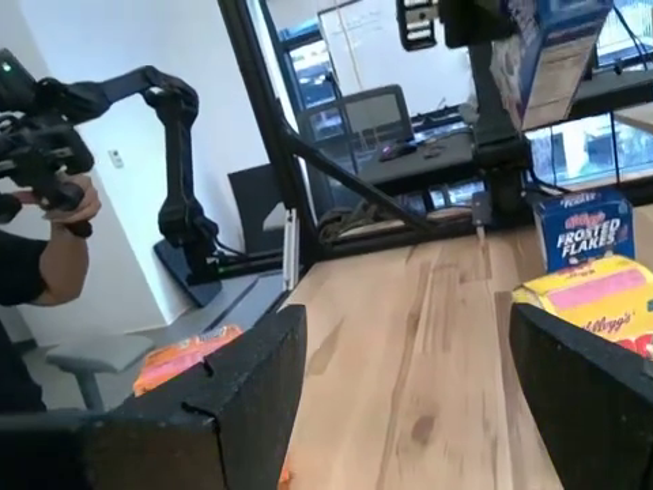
Please tell me the depth of the spot at column 159, row 191 as seen from the camera. Tell me briefly.

The camera is 325 cm from the spot at column 159, row 191.

Estimate how far from the lens the spot at column 268, row 101 is. Tell me briefly.

Depth: 75 cm.

Find the distance between the spot at column 282, row 404 and the camera. Tell me briefly.

Depth: 9 cm.

What's the depth to the spot at column 102, row 297? Tell me briefly.

Estimated at 322 cm.

Check if the spot at column 216, row 298 is closer to camera than the spot at column 86, row 61. Yes or no?

no

